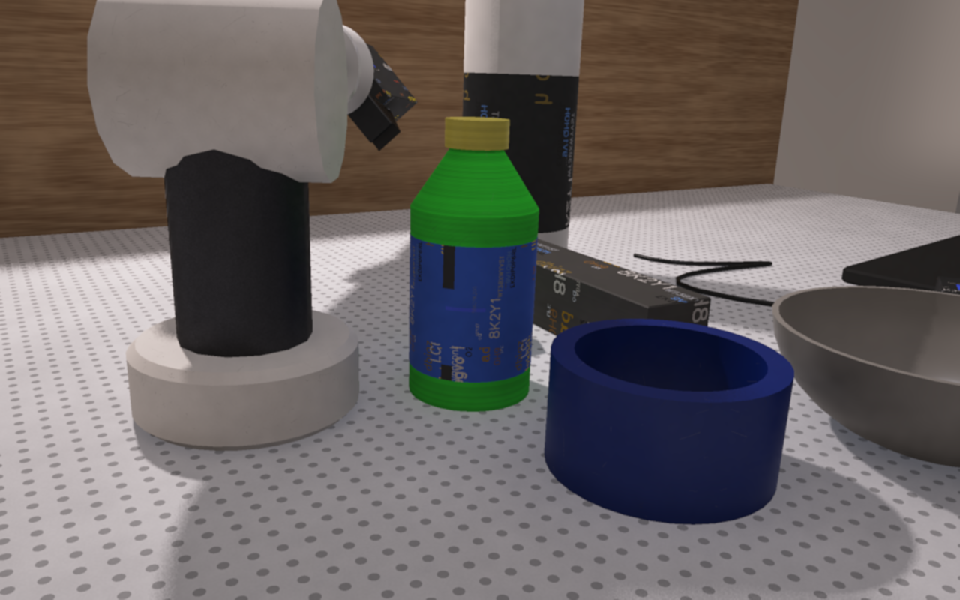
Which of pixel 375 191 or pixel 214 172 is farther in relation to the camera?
pixel 375 191

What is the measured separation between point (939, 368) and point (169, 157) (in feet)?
1.264

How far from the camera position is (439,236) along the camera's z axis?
0.349 metres

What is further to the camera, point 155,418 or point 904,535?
point 155,418

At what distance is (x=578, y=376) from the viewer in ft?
0.943

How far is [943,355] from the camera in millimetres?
405

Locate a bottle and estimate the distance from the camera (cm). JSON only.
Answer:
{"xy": [472, 274], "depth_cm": 35.0}

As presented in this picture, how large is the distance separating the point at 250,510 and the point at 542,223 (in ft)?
1.173

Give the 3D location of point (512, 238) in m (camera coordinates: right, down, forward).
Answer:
(0.015, -0.028, 0.351)

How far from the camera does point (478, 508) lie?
28.6cm

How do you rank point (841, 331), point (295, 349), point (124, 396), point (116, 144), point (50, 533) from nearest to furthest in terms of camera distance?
point (50, 533) → point (116, 144) → point (295, 349) → point (124, 396) → point (841, 331)

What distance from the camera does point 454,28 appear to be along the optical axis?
0.879 meters

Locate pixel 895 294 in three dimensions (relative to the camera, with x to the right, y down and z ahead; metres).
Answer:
(0.223, -0.003, 0.417)

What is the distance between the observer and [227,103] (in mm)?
293

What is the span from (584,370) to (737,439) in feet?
0.194

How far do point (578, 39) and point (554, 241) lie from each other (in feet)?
0.491

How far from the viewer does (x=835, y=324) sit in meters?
0.414

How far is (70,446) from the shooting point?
0.322 meters
